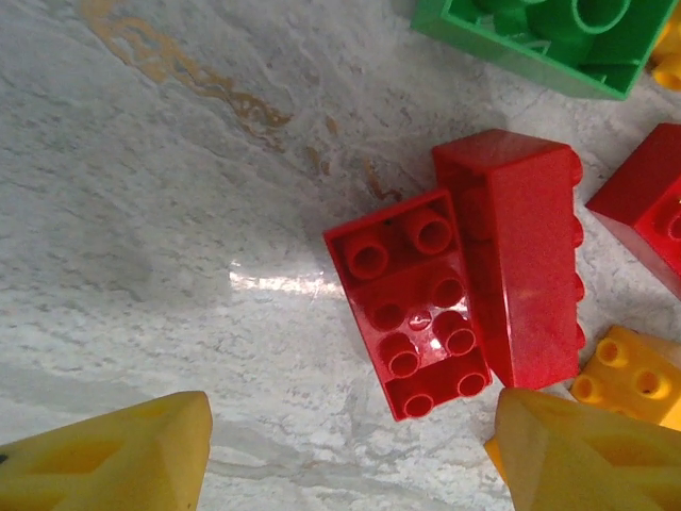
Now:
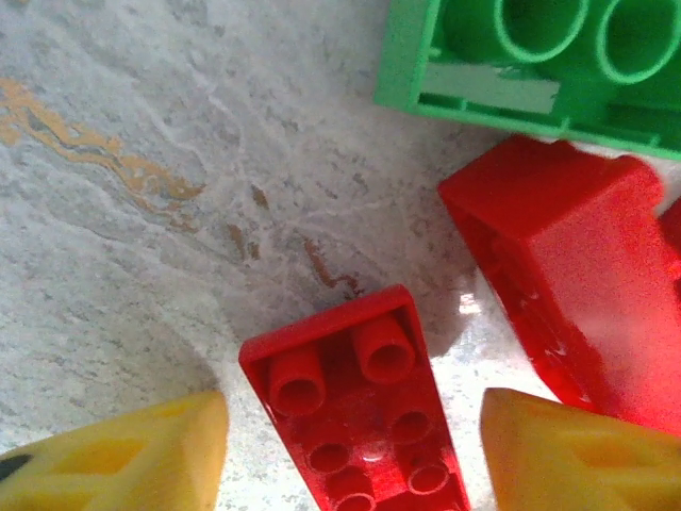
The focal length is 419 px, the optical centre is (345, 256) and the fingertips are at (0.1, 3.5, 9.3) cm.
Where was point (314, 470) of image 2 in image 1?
[374, 329]
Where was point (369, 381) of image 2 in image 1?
[419, 251]
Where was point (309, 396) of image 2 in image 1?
[373, 264]
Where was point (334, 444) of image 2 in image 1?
[392, 304]
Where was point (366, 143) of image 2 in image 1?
[411, 84]
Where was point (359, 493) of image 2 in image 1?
[409, 351]
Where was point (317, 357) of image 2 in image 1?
[378, 237]
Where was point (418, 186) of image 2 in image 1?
[448, 119]
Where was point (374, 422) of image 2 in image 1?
[420, 291]
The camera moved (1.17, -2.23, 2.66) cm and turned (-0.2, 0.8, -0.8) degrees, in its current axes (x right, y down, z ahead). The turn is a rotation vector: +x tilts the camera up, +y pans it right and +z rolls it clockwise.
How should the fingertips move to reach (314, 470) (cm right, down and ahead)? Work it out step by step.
In image 1: (374, 329)
Lens distortion: small
With the camera's turn undone = (374, 329) rotated by (0.2, -0.8, 0.8) degrees = (367, 328)
Shift in y = 328 - 470 = -142 px
Pixels from centre = 328 - 256 = 72 px
Depth = (focal length × move down - pixels from centre × move ahead) / shift = (419 × (-2.23) - 72 × 2.66) / (-142) = (-934.37 - 191.52) / (-142) = -1125.89 / (-142) = 7.9 cm
Right of the camera = (x - centre x) × depth / focal length = (314 - 345) × 7.9 / 419 = -0.6 cm
Down from the camera = (y - centre y) × depth / focal length = (470 - 256) × 7.9 / 419 = 4.0 cm
Offset = (right, down, depth) - fingertips = (-0.6, 4.0, 7.9) - (0.1, 3.5, 9.3) = (-0.7, 0.5, -1.4) cm
Between the fingers? yes
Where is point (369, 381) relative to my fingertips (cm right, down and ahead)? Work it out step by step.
In image 1: (419, 251)
Lens distortion: small
With the camera's turn undone = (419, 251) rotated by (0.2, -0.8, 0.8) degrees = (413, 251)
Shift in y = 251 - 381 = -130 px
Pixels from centre = 251 - 256 = -5 px
Depth = (focal length × move down - pixels from centre × move ahead) / shift = (419 × (-2.23) - (-5) × 2.66) / (-130) = (-934.37 - (-13.3)) / (-130) = -921.07 / (-130) = 7.1 cm
Right of the camera = (x - centre x) × depth / focal length = (369 - 345) × 7.1 / 419 = 0.4 cm
Down from the camera = (y - centre y) × depth / focal length = (381 - 256) × 7.1 / 419 = 2.1 cm
Offset = (right, down, depth) - fingertips = (0.4, 2.1, 7.1) - (0.1, 3.5, 9.3) = (0.3, -1.4, -2.2) cm
Between the fingers? no
